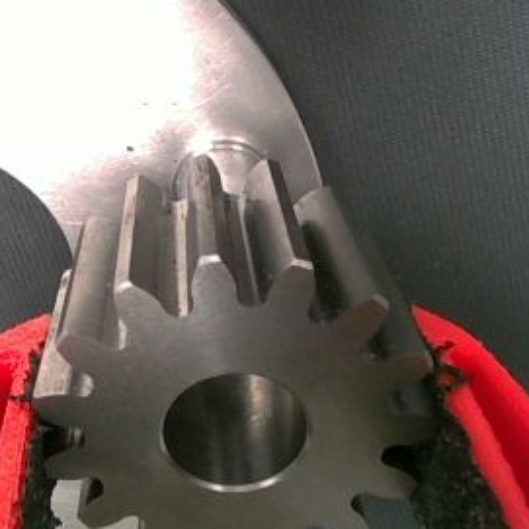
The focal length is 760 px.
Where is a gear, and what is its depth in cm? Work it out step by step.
Position in the image: (235, 358)
Endpoints: (53, 321), (430, 412)
Size in the image = √((430 − 53)² + (412 − 321)²) = 388 px
True size ≈ 3.9 cm
Distance from the camera = focal length × true size ÷ size in the image = 760 × 3.9 ÷ 388 = 7.6 cm
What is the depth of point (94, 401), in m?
0.075
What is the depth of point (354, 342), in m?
0.072
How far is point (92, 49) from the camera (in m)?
0.110
